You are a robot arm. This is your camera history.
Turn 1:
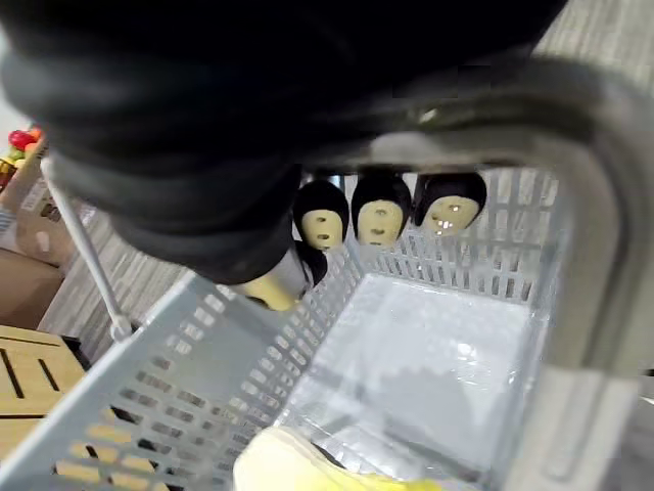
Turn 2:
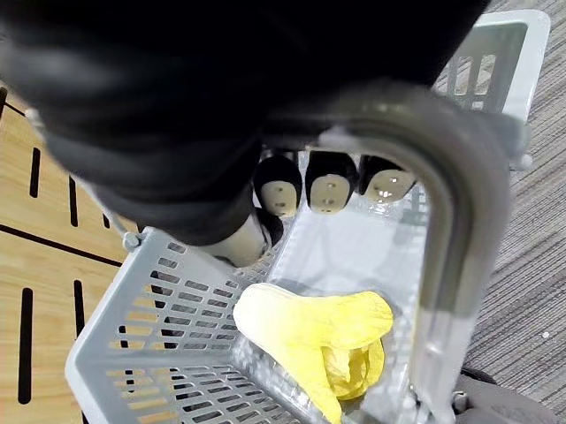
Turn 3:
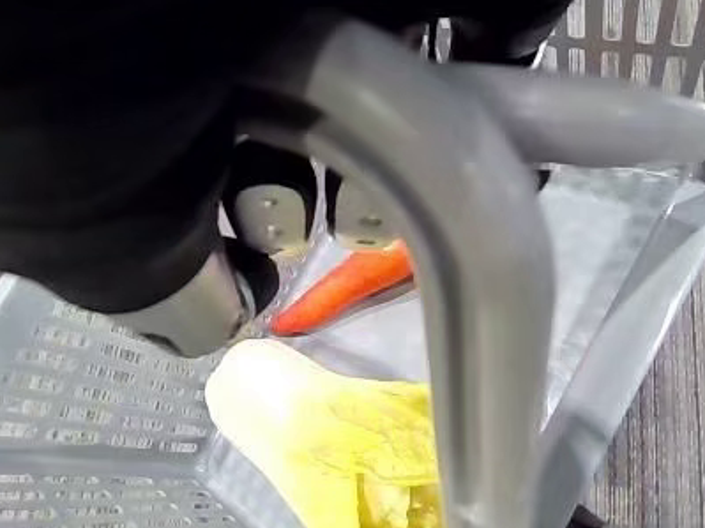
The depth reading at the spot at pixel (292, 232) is 10.8 cm.
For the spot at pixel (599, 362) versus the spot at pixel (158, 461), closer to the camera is the spot at pixel (599, 362).
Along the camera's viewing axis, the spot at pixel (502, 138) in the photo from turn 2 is 10.0 cm out.
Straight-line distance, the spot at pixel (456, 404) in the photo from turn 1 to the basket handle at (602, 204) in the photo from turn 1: 28.8 cm.
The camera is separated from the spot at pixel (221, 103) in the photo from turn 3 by 6.3 cm.
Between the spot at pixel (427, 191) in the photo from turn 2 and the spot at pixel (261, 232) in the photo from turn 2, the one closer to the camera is the spot at pixel (427, 191) in the photo from turn 2.
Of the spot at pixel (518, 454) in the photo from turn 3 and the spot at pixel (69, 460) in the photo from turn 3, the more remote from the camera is the spot at pixel (69, 460) in the photo from turn 3.
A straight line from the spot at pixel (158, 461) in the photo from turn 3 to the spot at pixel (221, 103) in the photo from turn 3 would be 32.8 cm long.
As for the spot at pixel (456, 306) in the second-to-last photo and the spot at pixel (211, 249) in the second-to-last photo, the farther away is the spot at pixel (211, 249) in the second-to-last photo.
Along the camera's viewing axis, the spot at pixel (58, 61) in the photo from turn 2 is 4.0 cm out.
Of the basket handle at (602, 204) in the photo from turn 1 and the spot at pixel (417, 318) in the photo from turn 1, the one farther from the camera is the spot at pixel (417, 318) in the photo from turn 1.
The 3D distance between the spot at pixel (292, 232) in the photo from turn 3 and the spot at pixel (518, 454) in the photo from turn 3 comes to 5.6 cm.
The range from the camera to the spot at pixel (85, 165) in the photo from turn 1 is 5.3 cm.
